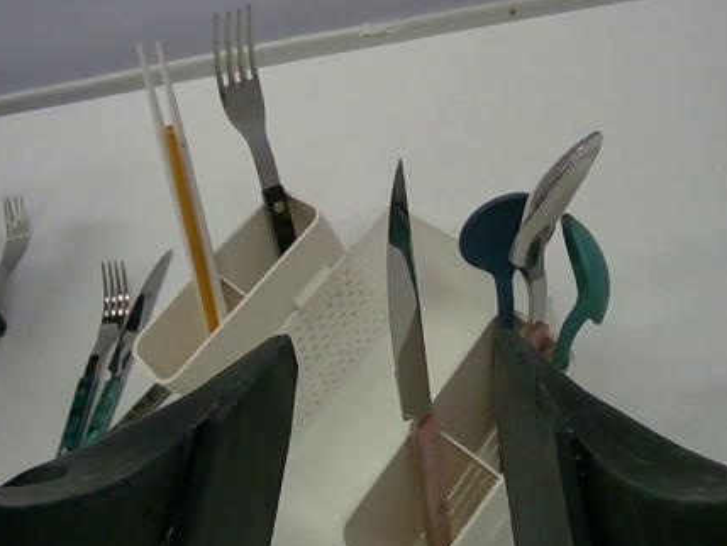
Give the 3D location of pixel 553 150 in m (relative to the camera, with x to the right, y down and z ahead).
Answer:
(0.150, -0.097, 0.519)

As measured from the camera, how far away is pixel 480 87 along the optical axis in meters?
0.577

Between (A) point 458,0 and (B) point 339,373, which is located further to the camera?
(A) point 458,0

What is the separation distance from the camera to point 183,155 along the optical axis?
35.2cm

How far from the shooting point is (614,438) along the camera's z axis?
8.4cm

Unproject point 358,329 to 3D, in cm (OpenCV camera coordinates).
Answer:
(-0.3, 3.8, 45.0)

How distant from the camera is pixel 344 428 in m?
0.452

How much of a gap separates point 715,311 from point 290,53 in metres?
0.482

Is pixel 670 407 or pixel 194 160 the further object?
pixel 194 160

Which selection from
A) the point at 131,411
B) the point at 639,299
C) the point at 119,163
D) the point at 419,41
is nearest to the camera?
the point at 639,299

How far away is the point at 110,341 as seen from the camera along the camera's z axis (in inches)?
22.06

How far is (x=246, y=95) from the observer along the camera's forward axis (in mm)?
376

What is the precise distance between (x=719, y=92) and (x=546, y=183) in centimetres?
36.0

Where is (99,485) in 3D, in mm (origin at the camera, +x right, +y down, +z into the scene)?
(-27, 22, 71)

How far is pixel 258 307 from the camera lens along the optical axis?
0.372m

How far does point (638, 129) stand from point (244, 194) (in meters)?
0.334

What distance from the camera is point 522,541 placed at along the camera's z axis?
0.106 meters

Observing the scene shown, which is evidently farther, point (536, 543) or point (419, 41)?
point (419, 41)

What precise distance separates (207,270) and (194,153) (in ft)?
0.978

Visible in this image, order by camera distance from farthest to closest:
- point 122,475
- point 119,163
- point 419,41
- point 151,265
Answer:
point 119,163 → point 419,41 → point 151,265 → point 122,475

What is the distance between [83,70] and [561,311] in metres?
0.618

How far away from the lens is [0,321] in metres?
0.589

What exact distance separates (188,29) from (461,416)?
0.565 meters
